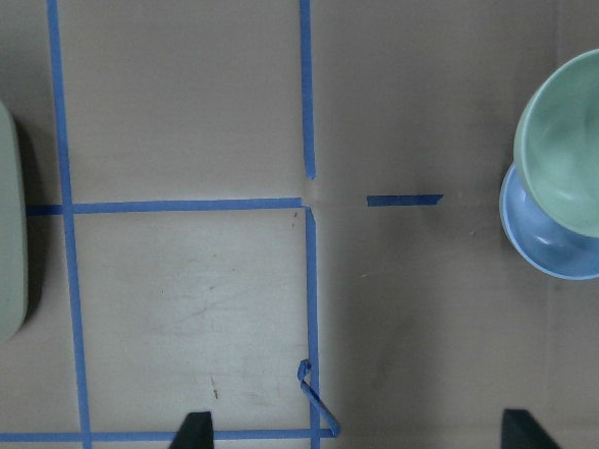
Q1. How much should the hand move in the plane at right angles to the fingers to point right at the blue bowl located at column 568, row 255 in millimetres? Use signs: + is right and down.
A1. 214, -20

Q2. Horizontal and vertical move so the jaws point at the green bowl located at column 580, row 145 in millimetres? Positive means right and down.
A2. 203, -117

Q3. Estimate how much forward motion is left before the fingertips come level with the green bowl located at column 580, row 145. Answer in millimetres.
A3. 247

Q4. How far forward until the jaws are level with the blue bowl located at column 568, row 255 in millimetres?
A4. 278

